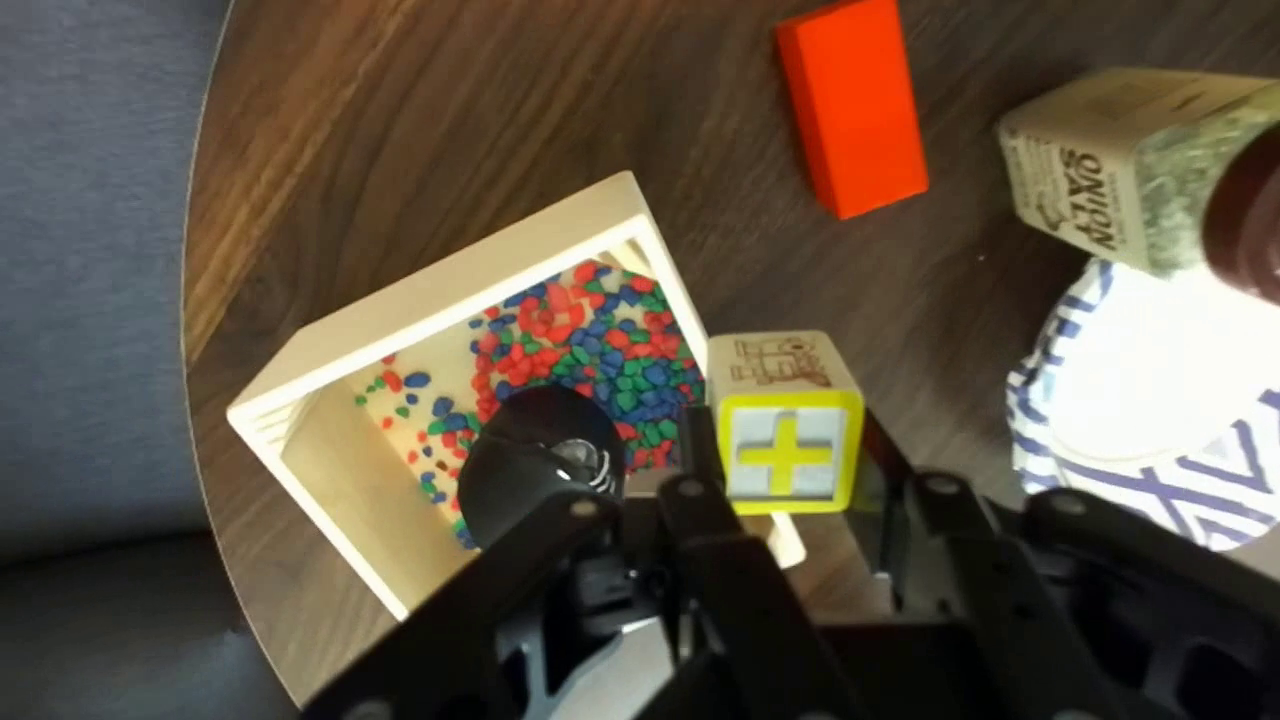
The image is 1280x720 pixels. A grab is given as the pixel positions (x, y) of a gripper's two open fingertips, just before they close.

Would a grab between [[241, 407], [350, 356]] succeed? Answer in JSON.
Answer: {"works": false, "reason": "finger_hits_object"}

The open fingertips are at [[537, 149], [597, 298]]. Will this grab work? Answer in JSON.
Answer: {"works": false, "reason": "off_balance"}

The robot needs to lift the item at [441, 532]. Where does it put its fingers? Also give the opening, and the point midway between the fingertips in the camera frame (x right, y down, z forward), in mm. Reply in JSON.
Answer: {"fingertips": [[228, 372], [361, 391]], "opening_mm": 40, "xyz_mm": [-111, 6, 233]}

